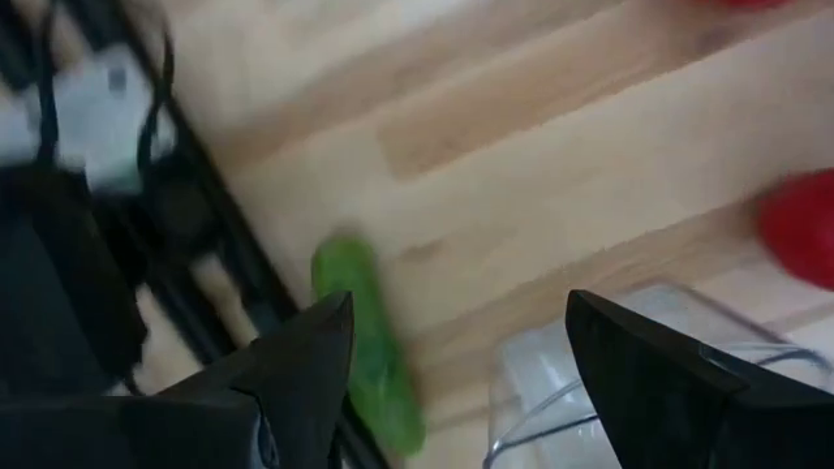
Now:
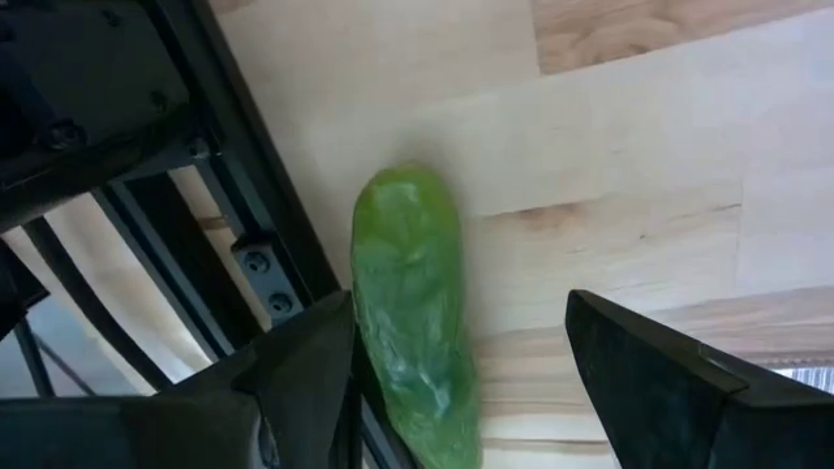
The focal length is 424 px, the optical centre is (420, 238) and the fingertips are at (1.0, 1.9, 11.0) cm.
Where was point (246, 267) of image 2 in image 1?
[254, 316]
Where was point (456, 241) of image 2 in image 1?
[373, 278]
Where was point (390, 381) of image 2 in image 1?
[354, 376]
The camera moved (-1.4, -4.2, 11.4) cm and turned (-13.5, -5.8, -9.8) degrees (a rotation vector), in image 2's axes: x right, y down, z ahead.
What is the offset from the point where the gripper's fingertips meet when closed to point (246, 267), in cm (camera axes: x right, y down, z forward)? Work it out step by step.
Same point in image 1: (254, 316)
Lens distortion: small
Corrected for the turn = (254, 316) rotated by (13.5, 5.8, 9.8) degrees = (301, 190)
Parallax in y = 190 - 267 = -77 px
Pixels from centre = 190 - 238 = -48 px
Depth = (focal length * move down - pixels from centre * move ahead) / parallax = (424 * (-4.2) - (-48) * 11.4) / (-77) = (-1780.8 - (-547.2)) / (-77) = -1233.6 / (-77) = 16.0 cm
Right of the camera = (x - centre x) * depth / focal length = (246 - 420) * 16.0 / 424 = -6.6 cm
Down from the camera = (y - centre y) * depth / focal length = (267 - 238) * 16.0 / 424 = 1.1 cm
From the fingertips = (right, down, depth) - fingertips = (-6.6, 1.1, 16.0) - (1.0, 1.9, 11.0) = (-7.6, -0.8, 5.0) cm
If I closed now, would that point be between the fingertips? no
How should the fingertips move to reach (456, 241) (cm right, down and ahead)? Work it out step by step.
Same point in image 1: (373, 278)
Lens distortion: small
Corrected for the turn = (373, 278) rotated by (13.5, 5.8, 9.8) degrees = (418, 173)
Parallax in y = 173 - 241 = -68 px
Pixels from centre = 173 - 238 = -65 px
Depth = (focal length * move down - pixels from centre * move ahead) / parallax = (424 * (-4.2) - (-65) * 11.4) / (-68) = (-1780.8 - (-741)) / (-68) = -1039.8 / (-68) = 15.3 cm
Right of the camera = (x - centre x) * depth / focal length = (456 - 420) * 15.3 / 424 = 1.3 cm
Down from the camera = (y - centre y) * depth / focal length = (241 - 238) * 15.3 / 424 = 0.1 cm
From the fingertips = (right, down, depth) - fingertips = (1.3, 0.1, 15.3) - (1.0, 1.9, 11.0) = (0.3, -1.8, 4.3) cm
If I closed now, would that point be between the fingertips? no
